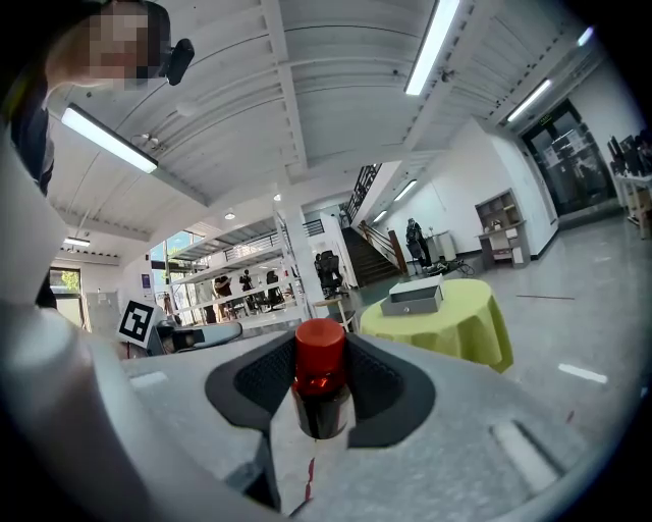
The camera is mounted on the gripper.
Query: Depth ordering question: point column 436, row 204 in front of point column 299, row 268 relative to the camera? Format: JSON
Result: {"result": false}
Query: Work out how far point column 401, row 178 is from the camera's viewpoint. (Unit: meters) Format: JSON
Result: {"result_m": 3.99}
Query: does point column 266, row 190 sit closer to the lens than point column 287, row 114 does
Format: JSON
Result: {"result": false}
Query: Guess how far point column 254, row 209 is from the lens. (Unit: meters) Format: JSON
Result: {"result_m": 7.23}
